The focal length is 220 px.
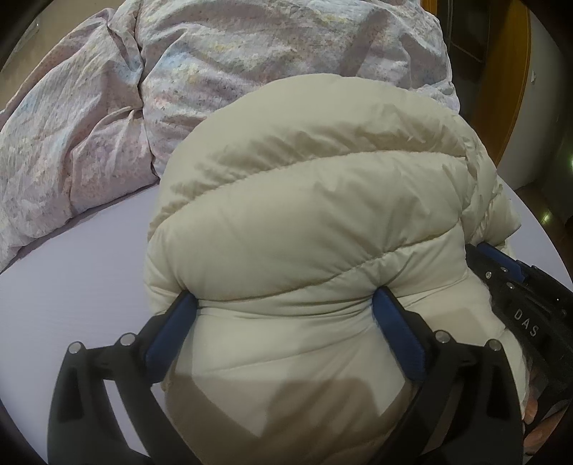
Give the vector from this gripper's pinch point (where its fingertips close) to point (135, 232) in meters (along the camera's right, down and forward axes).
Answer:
(-0.141, -0.035, 0.044)

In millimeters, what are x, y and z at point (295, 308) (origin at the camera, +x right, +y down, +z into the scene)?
(4, 32, 88)

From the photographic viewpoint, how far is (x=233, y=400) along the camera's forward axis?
0.07 m

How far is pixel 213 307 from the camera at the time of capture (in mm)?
98

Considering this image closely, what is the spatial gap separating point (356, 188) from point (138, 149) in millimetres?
276

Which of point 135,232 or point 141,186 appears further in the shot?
point 141,186

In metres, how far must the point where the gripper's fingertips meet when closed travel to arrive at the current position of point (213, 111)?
0.21

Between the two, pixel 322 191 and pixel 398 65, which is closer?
pixel 322 191

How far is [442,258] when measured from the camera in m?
0.09

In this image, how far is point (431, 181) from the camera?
0.279 ft

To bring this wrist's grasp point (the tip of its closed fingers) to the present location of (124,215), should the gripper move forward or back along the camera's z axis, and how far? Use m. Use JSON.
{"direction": "forward", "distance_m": 0.058}

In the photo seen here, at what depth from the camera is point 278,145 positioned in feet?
0.28

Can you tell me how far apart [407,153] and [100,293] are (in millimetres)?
239

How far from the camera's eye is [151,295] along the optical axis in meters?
0.10

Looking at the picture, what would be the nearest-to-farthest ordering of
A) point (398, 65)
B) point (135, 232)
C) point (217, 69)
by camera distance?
point (135, 232) → point (217, 69) → point (398, 65)

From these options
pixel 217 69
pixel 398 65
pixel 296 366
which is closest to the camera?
pixel 296 366

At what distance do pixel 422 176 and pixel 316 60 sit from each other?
22.0 cm

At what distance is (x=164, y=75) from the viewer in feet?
0.60

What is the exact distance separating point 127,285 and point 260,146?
0.15 metres

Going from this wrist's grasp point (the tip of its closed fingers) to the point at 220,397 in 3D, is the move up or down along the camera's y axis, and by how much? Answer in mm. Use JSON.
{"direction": "down", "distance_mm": 34}

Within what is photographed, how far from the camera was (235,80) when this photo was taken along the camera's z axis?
20.7 centimetres

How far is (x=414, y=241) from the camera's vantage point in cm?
9.2

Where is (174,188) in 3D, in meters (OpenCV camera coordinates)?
(-0.055, -0.022, 0.097)

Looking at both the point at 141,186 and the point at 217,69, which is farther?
the point at 141,186

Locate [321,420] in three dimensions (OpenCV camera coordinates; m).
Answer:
(0.015, 0.077, 0.065)

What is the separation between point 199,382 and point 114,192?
275 mm

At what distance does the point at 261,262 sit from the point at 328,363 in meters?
0.05
